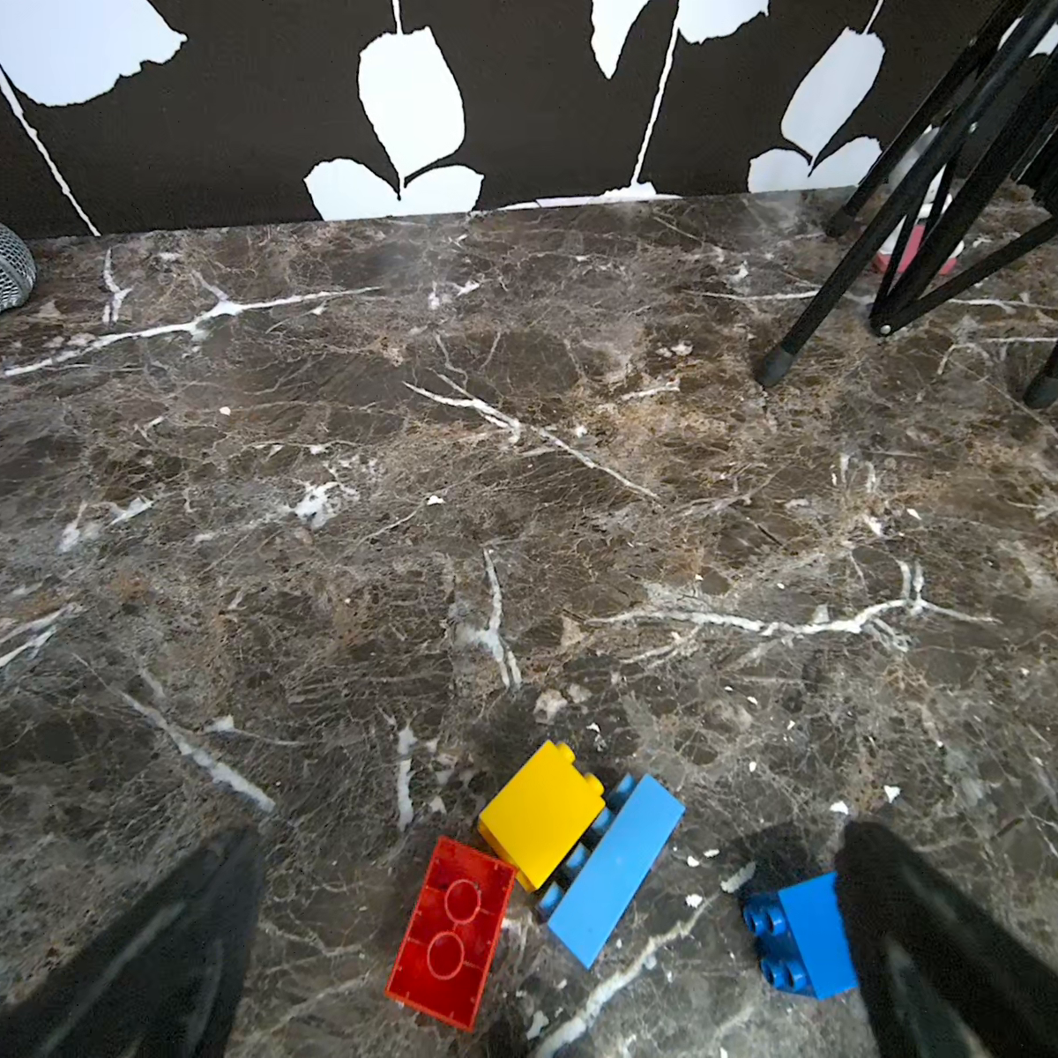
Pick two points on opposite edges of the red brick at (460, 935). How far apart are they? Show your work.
True span ≈ 3.2 cm
Edge pixels: (409, 919), (496, 947)
Span in pixels = √((496 − 409)² + (947 − 919)²) = 91 px
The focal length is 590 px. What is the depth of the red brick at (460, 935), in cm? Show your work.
Depth = focal length × true span / span in pixels = 590 × 3.2 / 91 = 20.7 cm
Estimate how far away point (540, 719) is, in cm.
27.5
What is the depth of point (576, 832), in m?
0.223
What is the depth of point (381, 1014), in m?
0.214
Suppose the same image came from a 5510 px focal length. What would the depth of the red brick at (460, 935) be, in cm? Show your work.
Depth = focal length × true span / span in pixels = 5510 × 3.2 / 91 = 193.8 cm
